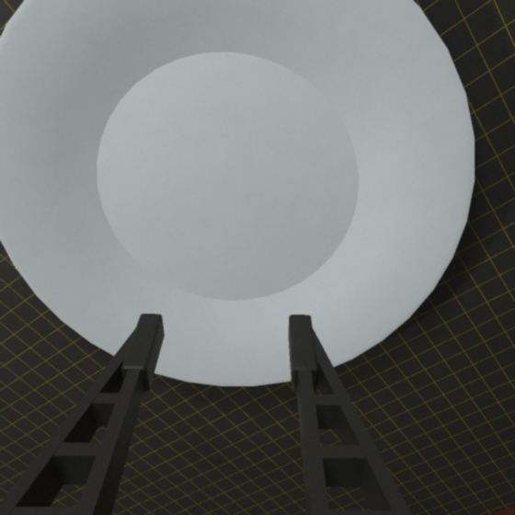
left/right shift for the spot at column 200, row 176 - Left: 2 cm
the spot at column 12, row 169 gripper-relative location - Left: 11 cm / up: 0 cm / forward: 11 cm
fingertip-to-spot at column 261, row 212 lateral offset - Right: 1 cm
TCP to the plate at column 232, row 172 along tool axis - 12 cm
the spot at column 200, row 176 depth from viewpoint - 24 cm
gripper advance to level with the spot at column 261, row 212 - 12 cm
